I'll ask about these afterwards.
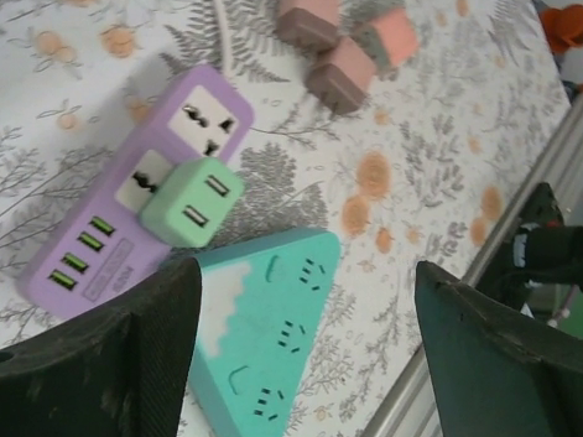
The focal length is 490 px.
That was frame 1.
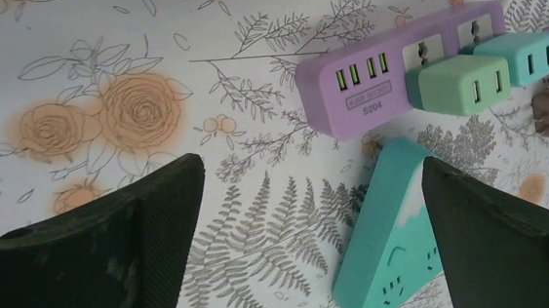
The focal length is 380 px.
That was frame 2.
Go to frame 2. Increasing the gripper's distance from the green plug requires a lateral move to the left.
